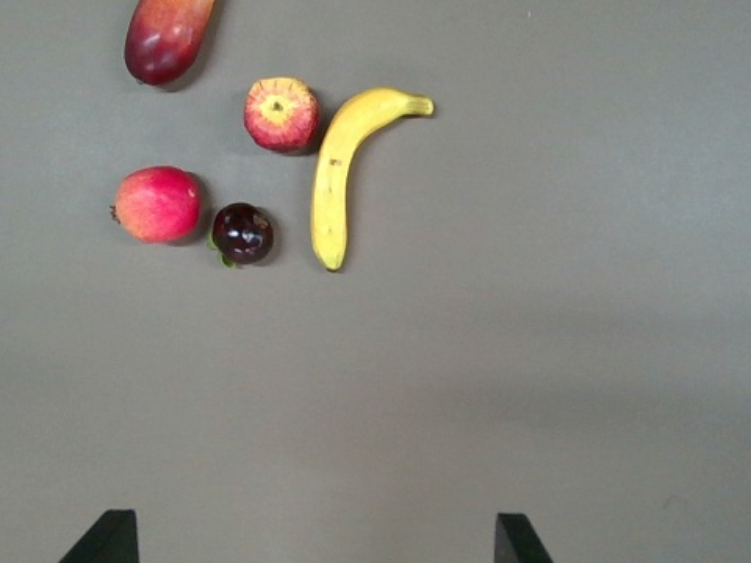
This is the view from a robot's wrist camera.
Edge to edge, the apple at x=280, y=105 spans 67 mm.
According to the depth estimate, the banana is 574 mm from the camera.
